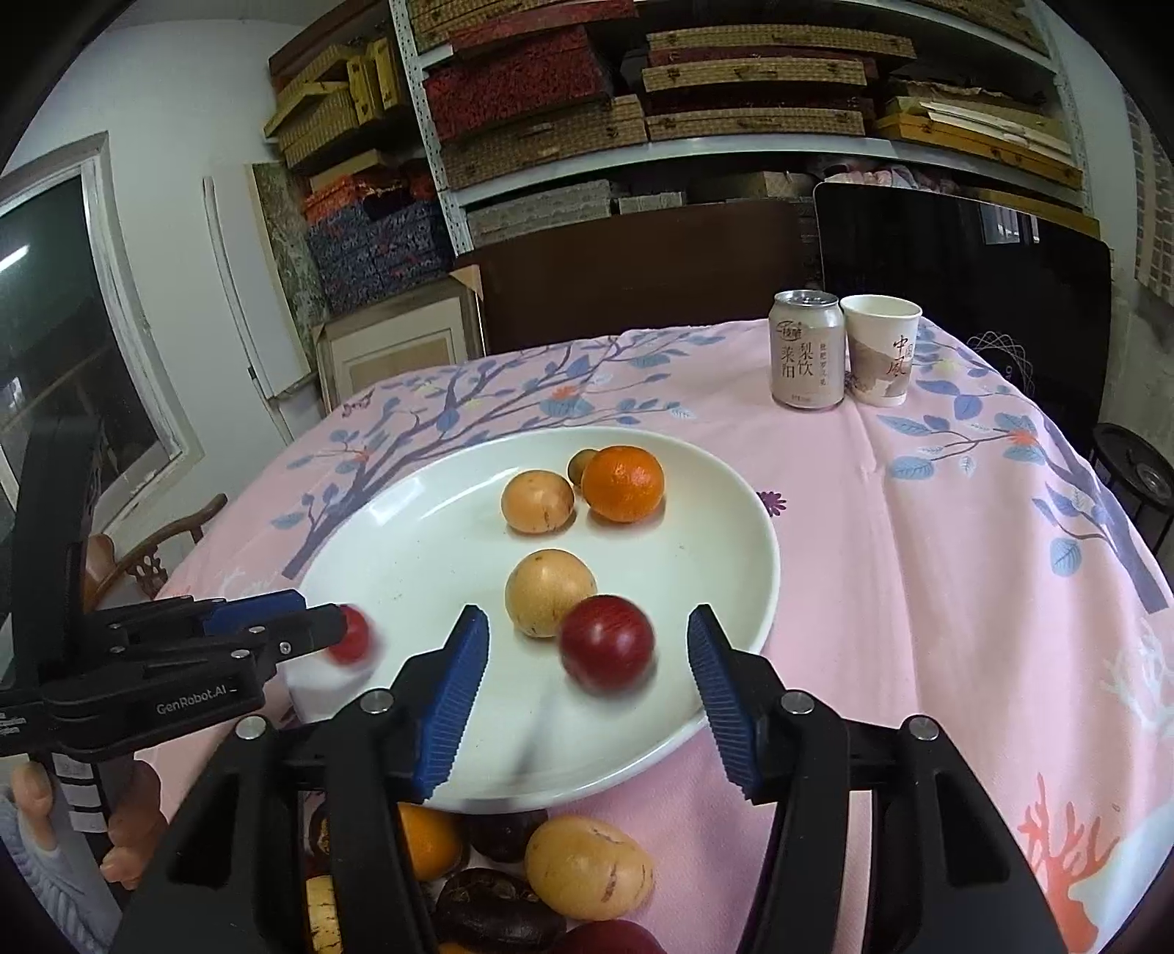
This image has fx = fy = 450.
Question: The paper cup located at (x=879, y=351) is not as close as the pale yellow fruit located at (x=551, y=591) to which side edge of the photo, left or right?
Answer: left

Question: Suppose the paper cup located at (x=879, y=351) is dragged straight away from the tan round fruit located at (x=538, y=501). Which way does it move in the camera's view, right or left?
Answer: right

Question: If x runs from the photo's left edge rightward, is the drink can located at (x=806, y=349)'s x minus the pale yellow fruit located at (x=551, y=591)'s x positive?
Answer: yes

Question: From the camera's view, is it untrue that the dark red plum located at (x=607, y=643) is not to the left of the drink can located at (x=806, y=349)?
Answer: yes

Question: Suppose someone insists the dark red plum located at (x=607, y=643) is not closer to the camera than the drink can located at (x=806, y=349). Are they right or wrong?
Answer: wrong

